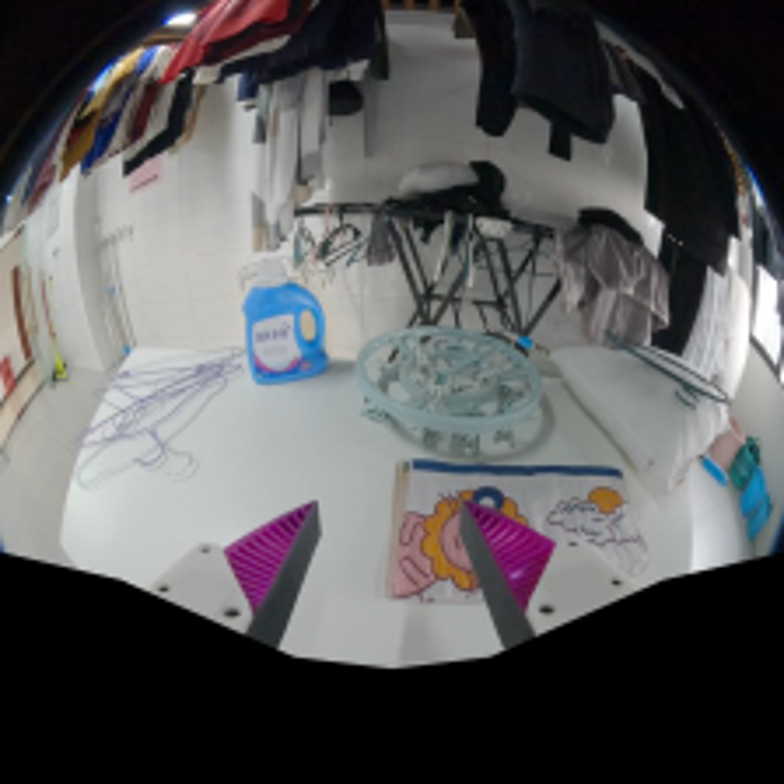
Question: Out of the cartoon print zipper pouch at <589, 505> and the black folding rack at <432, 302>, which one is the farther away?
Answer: The black folding rack

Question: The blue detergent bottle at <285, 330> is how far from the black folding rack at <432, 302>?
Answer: 1137 mm

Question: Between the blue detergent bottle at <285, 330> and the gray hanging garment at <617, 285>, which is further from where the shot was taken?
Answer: The gray hanging garment

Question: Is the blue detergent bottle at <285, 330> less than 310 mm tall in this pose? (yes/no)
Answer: Yes

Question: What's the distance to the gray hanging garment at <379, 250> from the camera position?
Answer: 1186 mm

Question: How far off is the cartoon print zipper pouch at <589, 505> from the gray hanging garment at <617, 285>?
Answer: 878 mm

